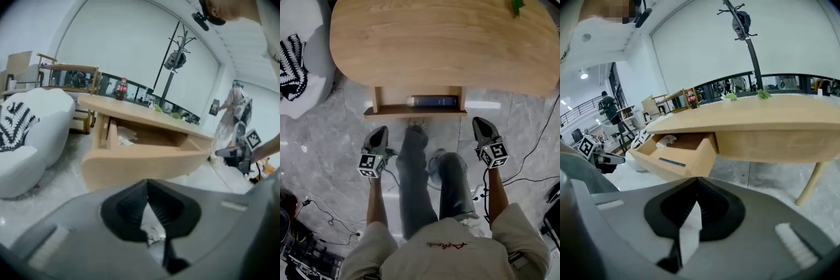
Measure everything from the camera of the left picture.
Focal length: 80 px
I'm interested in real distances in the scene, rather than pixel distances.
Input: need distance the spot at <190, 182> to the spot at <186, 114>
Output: 2.099 meters
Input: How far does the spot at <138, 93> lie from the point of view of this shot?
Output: 1.730 meters
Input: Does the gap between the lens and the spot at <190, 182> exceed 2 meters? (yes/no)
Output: No
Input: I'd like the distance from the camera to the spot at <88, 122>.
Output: 0.780 meters
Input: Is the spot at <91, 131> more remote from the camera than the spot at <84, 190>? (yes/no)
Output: Yes
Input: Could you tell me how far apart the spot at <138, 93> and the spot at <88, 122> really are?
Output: 1.391 meters
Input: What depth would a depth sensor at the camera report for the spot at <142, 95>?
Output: 1.712 meters
